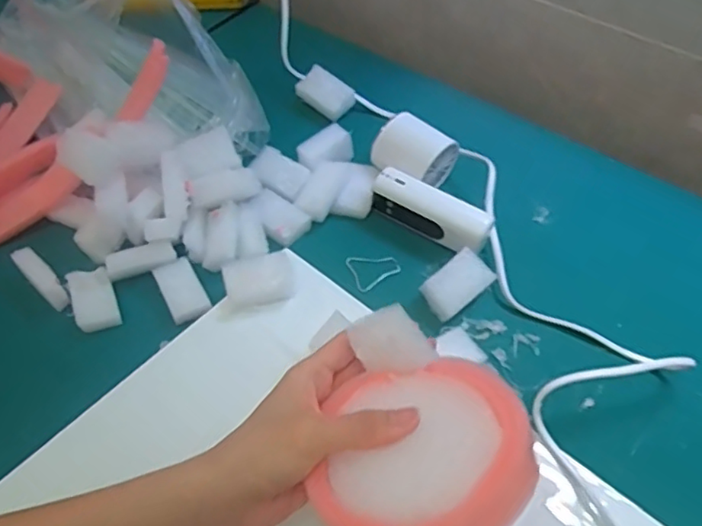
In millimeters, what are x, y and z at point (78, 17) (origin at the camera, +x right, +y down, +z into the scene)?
(-222, -200, 470)

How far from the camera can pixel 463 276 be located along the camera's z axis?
45.9 cm

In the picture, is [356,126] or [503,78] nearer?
[356,126]

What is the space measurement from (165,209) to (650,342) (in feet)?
1.210

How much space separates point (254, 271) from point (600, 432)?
10.03 inches

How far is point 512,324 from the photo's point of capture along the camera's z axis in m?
0.464

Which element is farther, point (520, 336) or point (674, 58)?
point (674, 58)

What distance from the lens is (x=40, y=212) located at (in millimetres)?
466

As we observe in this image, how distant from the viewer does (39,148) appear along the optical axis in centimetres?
48.0

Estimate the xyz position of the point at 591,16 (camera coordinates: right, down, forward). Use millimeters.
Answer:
(244, -254, 661)

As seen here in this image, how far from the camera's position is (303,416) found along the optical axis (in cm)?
29.0

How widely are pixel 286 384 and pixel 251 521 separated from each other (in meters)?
0.068

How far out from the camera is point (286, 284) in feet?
1.446

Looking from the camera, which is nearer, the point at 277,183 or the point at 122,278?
the point at 122,278

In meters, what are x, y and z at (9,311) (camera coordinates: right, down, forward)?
(-0.251, 0.036, 0.419)

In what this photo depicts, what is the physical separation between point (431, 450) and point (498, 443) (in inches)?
1.13

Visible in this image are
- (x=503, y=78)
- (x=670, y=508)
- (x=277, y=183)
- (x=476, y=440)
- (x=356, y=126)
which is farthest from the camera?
(x=503, y=78)

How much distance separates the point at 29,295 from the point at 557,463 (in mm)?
380

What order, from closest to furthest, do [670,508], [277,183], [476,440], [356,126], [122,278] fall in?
[476,440] < [670,508] < [122,278] < [277,183] < [356,126]

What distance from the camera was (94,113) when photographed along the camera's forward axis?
480mm

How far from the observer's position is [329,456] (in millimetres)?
285

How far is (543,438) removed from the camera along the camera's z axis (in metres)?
0.401

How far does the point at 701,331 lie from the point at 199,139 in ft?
1.326
